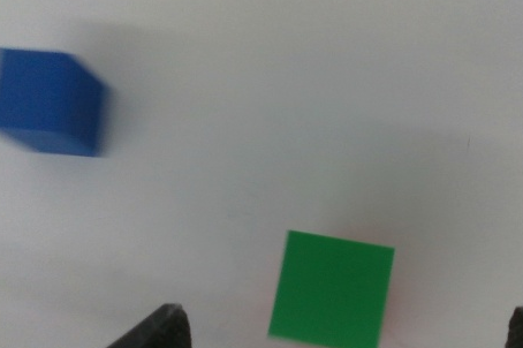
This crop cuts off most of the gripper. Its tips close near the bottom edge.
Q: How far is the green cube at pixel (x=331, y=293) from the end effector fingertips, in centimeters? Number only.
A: 12.0
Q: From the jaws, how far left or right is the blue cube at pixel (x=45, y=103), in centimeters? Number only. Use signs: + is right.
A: -17.3
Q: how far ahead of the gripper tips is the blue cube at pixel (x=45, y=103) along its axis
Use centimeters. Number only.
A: 21.7
